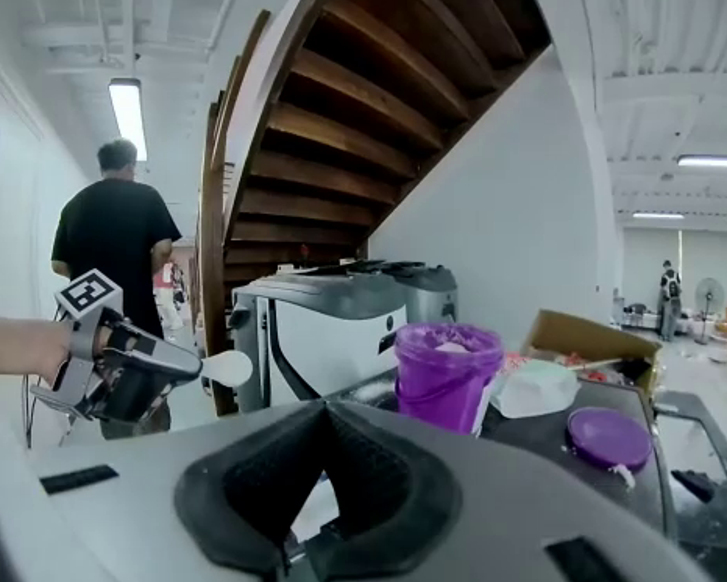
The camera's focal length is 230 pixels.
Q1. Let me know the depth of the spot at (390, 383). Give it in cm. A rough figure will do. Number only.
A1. 53

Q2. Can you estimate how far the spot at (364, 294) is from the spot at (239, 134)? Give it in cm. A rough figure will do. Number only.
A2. 149

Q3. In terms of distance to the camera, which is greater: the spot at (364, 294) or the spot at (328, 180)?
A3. spot at (328, 180)

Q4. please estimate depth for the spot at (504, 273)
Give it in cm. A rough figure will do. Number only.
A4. 139

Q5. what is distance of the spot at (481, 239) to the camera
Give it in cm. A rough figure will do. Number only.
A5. 147

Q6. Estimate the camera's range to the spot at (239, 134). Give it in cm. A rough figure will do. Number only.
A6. 129

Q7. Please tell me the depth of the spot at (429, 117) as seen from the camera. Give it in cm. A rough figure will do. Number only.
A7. 134

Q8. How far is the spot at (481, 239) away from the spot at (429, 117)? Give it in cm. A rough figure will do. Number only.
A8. 86

